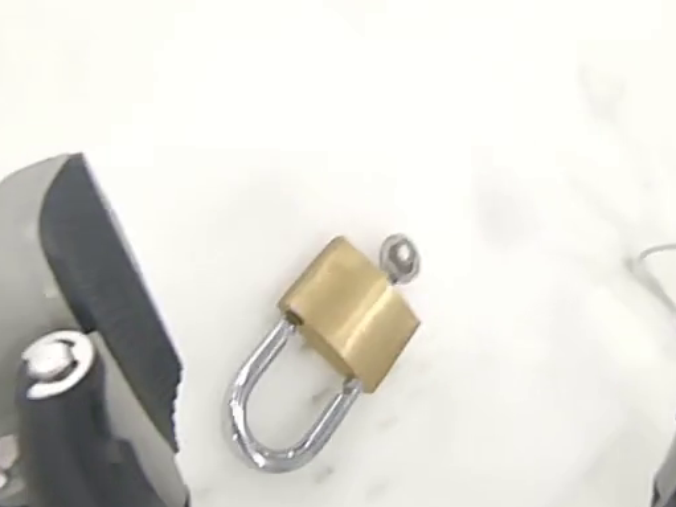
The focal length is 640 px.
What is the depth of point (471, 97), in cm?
30.6
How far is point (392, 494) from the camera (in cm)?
22.5
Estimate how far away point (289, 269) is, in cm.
22.0
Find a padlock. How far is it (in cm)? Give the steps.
Location: (347, 306)
Edges: (237, 448), (413, 245)
Apparent size = √((413 − 237)² + (448 − 245)²) = 269 px
True size ≈ 9.8 cm
Distance from the camera = focal length × true size / apparent size = 640 × 9.8 / 269 = 23.3 cm
